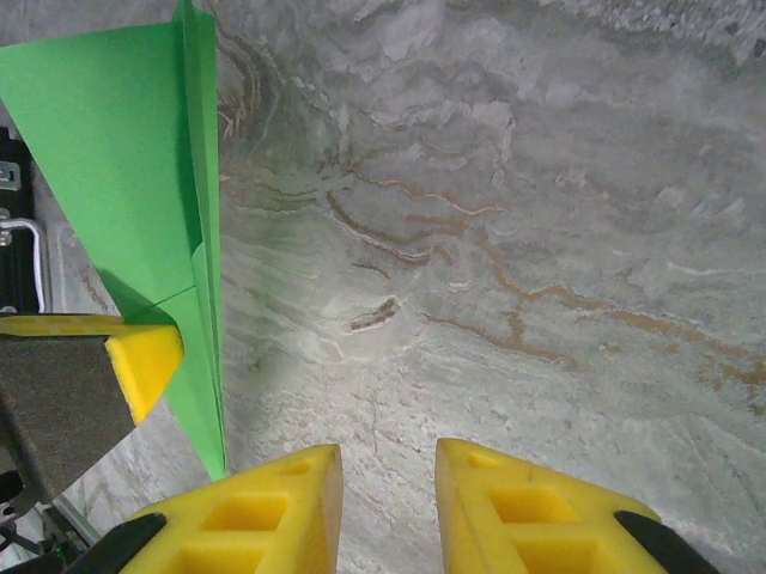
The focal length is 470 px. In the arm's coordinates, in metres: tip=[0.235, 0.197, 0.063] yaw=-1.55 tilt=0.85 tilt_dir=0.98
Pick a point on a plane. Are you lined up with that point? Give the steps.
Plane: at (109, 157)
Going straight down, the gripper lands at: (510, 413)
Offset right in the picture ~ -0.114 m
Offset up in the picture ~ 0.082 m
Picture right, in the arm's axes = (cos(yaw), sin(yaw)) = (cos(-1.55), sin(-1.55)) = (0.021, -1.000)
Picture up, in the arm's axes = (-sin(yaw), cos(yaw)) = (1.000, 0.021)
Move = offset right * picture right + offset up * picture up = -0.114 * (0.021, -1.000) + 0.082 * (1.000, 0.021) = (0.080, 0.116) m
Target = tip + move = (0.235, 0.197) + (0.080, 0.116) = (0.315, 0.313) m
Length of the move = sqrt(0.080**2 + 0.116**2) = 0.141 m
Lined up (within 0.02 m)? 0.141 >= 0.02, so no
